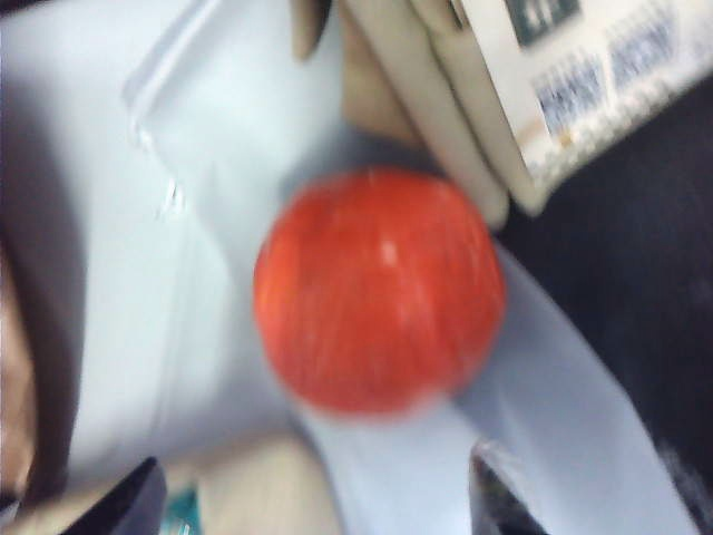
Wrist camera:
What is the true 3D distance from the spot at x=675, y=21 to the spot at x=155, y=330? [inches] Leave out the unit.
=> 8.7
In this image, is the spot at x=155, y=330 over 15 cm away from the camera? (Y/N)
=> Y
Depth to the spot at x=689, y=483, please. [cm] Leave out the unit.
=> 16.9
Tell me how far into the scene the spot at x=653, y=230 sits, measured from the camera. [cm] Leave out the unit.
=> 18.0
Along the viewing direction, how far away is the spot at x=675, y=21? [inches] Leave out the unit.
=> 5.5
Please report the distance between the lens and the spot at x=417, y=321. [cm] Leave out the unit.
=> 13.0
